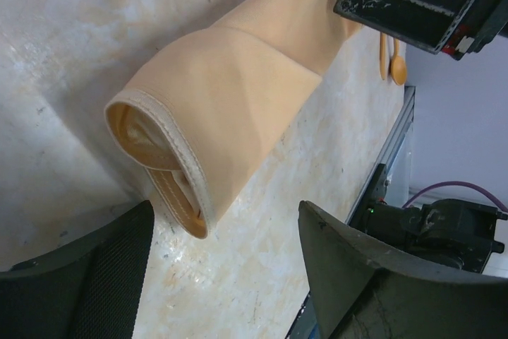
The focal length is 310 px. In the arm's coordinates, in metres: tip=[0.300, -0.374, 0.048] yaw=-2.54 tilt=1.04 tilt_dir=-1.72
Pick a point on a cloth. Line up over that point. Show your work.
Cloth: pixel (201, 113)
Spot straight below the gripper: (223, 208)
Offset right in the picture: about -0.020 m
Offset up in the picture: about 0.047 m
Picture right, in the arm's axes = (cos(yaw), sin(yaw)) = (cos(-2.54), sin(-2.54)) = (-0.824, -0.566)
Picture up, in the arm's axes = (-sin(yaw), cos(yaw)) = (0.566, -0.824)
Move = offset right * picture right + offset up * picture up = -0.020 * (-0.824, -0.566) + 0.047 * (0.566, -0.824) = (0.043, -0.027) m
Target = tip + move = (0.300, -0.374) + (0.043, -0.027) = (0.343, -0.401) m
Distance to move = sqrt(0.043^2 + (-0.027)^2) = 0.051 m
Lined up before the move (within 0.02 m)? 0.051 >= 0.02, so no
